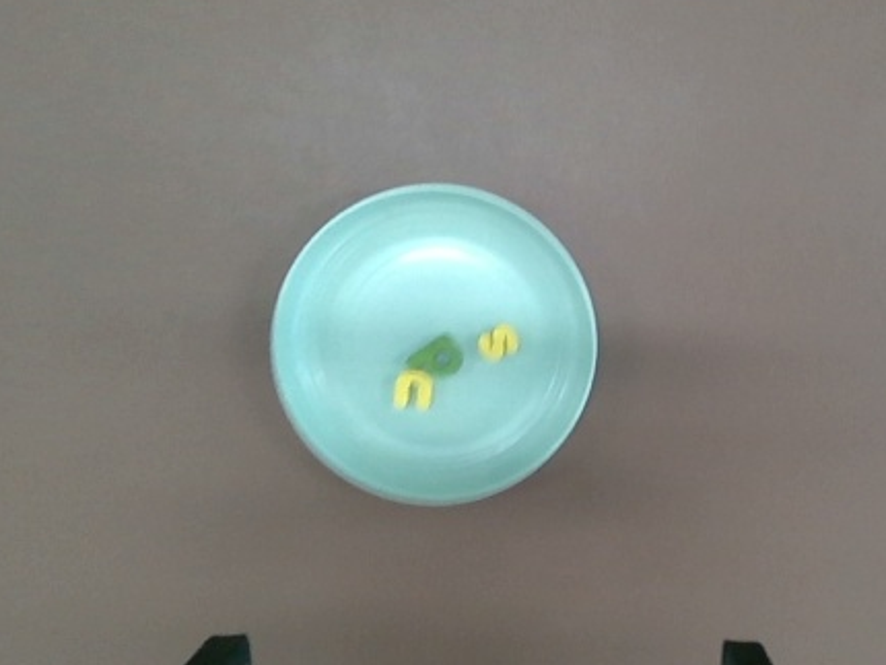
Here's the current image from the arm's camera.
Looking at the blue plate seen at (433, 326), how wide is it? Approximately 7.8 inches
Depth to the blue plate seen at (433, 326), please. Approximately 20.1 inches
